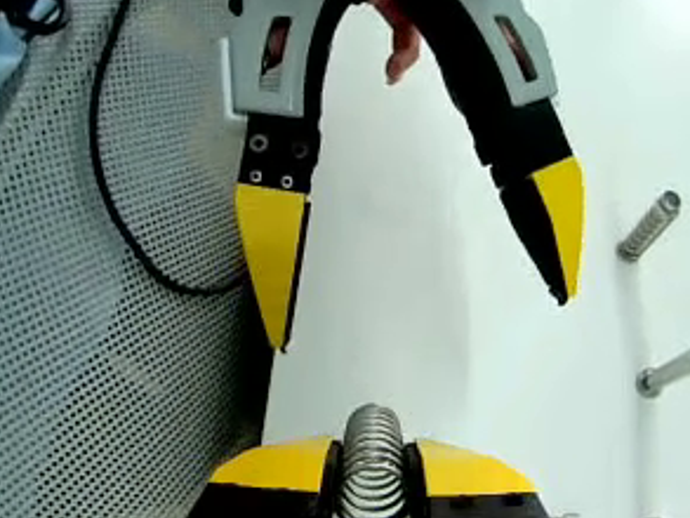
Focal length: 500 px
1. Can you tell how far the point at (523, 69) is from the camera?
The point at (523, 69) appears at a camera distance of 154 millimetres.
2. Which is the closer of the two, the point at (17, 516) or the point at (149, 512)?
In the comparison between the point at (17, 516) and the point at (149, 512), the closer to the camera is the point at (17, 516).
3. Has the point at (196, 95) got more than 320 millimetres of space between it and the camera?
No
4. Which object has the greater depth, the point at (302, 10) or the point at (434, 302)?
Of the point at (302, 10) and the point at (434, 302), the more distant from the viewpoint is the point at (434, 302).
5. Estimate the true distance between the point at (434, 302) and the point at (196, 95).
Between the point at (434, 302) and the point at (196, 95), the distance is 170 millimetres.
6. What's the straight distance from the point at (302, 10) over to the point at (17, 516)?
The point at (302, 10) and the point at (17, 516) are 221 millimetres apart.
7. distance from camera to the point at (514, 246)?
As far as I can tell, the point at (514, 246) is 273 millimetres from the camera.
